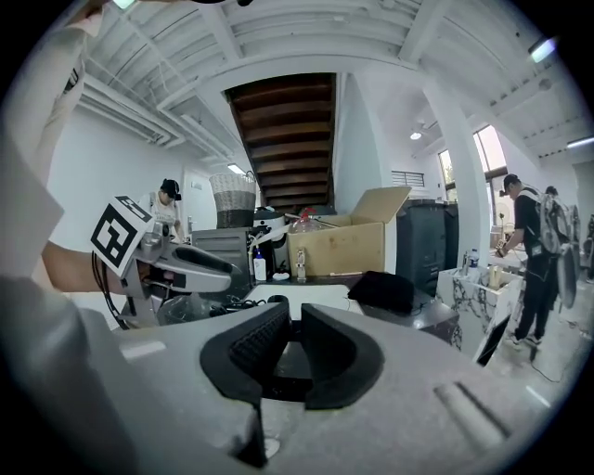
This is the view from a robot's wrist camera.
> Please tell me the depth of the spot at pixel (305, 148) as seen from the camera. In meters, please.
Approximately 1.777 m
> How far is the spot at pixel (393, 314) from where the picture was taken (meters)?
Approximately 0.334 m
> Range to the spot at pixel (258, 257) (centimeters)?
Approximately 71.2 cm
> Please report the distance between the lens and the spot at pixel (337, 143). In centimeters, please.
Approximately 188.6 cm
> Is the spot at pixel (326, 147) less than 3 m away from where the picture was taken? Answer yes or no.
Yes
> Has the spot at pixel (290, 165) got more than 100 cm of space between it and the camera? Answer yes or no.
Yes
